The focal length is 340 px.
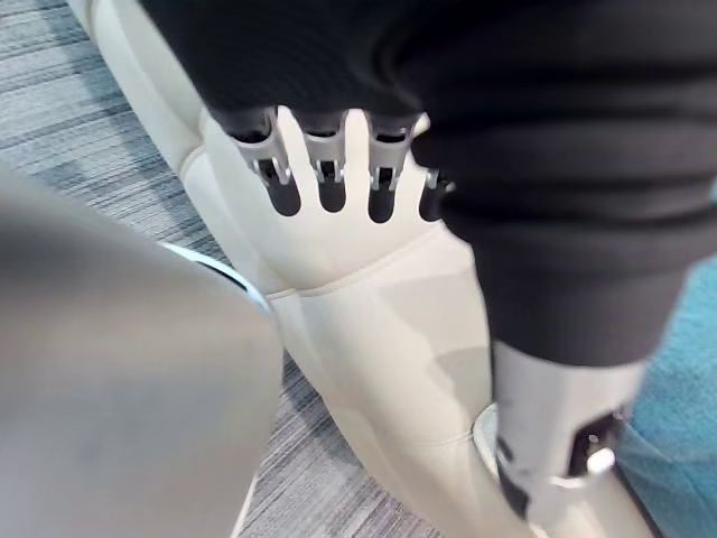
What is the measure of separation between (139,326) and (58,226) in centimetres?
4.1

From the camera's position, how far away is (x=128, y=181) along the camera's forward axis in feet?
1.762

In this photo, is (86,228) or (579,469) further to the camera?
(86,228)

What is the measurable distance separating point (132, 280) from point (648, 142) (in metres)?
0.145

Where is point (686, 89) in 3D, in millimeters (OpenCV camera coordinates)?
(37, -22, 39)

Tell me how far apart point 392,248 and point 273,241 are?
0.413ft

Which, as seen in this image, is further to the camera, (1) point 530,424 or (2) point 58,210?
(2) point 58,210

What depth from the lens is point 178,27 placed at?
5.8cm

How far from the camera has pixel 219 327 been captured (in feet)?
0.483

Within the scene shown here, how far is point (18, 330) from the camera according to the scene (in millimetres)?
93

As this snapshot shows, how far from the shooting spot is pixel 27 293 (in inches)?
3.85

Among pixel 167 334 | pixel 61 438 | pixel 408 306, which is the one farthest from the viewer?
pixel 408 306

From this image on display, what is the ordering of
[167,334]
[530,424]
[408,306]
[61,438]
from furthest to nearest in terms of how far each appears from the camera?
[408,306] > [167,334] > [61,438] > [530,424]

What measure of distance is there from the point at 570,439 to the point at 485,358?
0.269 metres

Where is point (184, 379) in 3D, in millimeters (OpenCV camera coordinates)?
(-68, 37, 126)

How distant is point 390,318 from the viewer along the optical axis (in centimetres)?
30.8

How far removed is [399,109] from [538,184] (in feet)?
0.125

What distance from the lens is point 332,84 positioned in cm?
6.5

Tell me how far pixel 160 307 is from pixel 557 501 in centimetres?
13.7

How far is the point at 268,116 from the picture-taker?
10.3 centimetres

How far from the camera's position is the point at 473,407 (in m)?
0.320

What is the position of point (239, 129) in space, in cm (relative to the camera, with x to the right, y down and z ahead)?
(-3.9, -4.5, 10.3)
